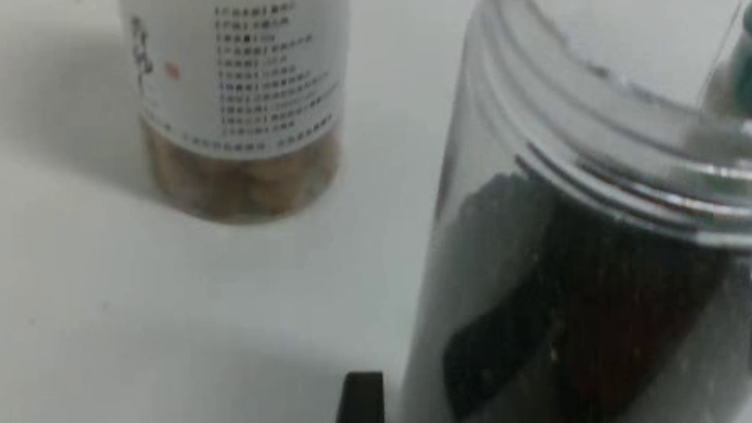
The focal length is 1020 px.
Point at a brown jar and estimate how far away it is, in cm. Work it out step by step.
Pixel: (233, 36)
Endpoints: (130, 53), (346, 53)
Size in the image = 346 - 130 = 216 px
Real size: about 5.9 cm
Depth = focal length * real size / size in the image = 1020 * 5.9 / 216 = 27.9 cm
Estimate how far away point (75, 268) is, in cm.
30.7
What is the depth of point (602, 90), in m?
0.123
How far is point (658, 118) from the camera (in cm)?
12.2
